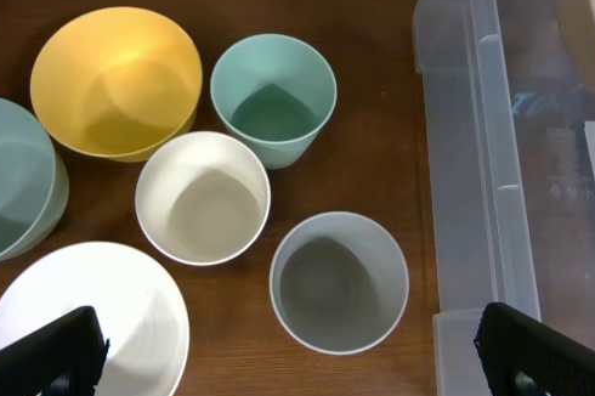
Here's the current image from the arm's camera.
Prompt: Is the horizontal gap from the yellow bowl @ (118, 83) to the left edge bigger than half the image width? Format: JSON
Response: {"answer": "no"}

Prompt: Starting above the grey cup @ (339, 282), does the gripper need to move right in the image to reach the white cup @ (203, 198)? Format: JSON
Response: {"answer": "no"}

